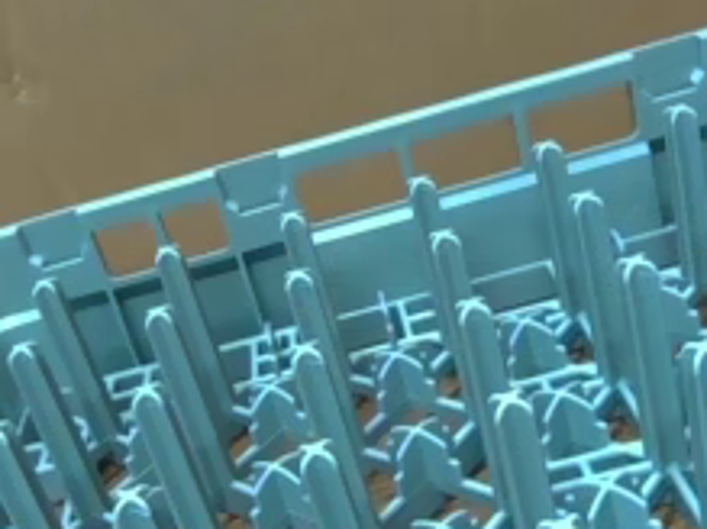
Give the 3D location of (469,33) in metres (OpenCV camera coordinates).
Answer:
(0.064, -0.129, 0.591)

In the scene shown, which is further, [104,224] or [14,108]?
[14,108]

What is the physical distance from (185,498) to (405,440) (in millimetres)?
87

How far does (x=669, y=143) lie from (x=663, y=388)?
149 mm

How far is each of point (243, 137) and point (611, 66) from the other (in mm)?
233

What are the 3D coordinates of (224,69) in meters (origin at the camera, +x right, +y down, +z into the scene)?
(-0.074, -0.110, 0.588)

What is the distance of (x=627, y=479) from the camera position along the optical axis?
14.49 inches

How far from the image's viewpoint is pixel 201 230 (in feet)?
1.605

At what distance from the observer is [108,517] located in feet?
1.369

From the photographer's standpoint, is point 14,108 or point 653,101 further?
point 14,108

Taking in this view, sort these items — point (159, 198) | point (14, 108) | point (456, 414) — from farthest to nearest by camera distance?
1. point (14, 108)
2. point (159, 198)
3. point (456, 414)

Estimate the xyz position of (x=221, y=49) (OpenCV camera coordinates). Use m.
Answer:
(-0.075, -0.120, 0.583)

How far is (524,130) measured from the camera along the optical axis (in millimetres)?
468

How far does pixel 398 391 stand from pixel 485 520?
0.249 feet

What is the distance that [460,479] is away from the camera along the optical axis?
15.08 inches

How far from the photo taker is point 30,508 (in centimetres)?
36.3

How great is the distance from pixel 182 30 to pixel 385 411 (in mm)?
261

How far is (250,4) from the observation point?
574 mm

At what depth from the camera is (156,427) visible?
34.9 cm

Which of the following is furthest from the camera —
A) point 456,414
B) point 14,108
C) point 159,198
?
point 14,108

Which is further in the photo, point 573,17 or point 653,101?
point 573,17

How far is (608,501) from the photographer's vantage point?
13.78 inches

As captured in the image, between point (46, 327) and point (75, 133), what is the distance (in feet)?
0.513
